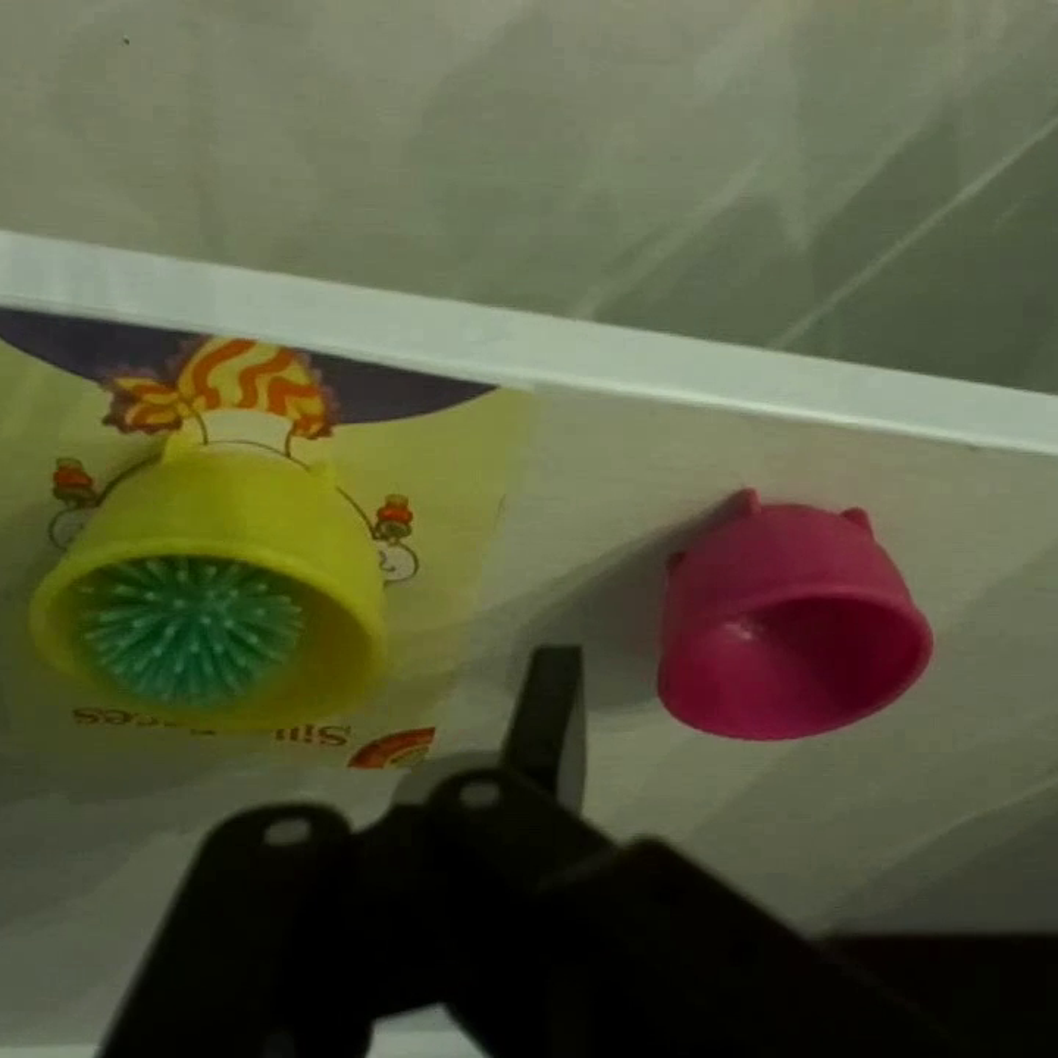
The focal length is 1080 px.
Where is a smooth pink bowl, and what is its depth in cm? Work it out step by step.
Position in the image: (797, 634)
Opposite edges: (666, 603), (932, 641)
Apparent size = √((932 − 666)² + (641 − 603)²) = 269 px
Actual size ≈ 5.6 cm
Depth = focal length × actual size / apparent size = 1080 × 5.6 / 269 = 22.5 cm
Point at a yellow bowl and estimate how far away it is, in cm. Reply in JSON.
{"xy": [222, 501], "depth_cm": 18.4}
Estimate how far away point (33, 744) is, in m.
0.273
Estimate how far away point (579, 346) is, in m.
0.209
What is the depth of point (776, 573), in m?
0.214
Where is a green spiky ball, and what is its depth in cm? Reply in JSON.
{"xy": [190, 619], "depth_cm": 19.1}
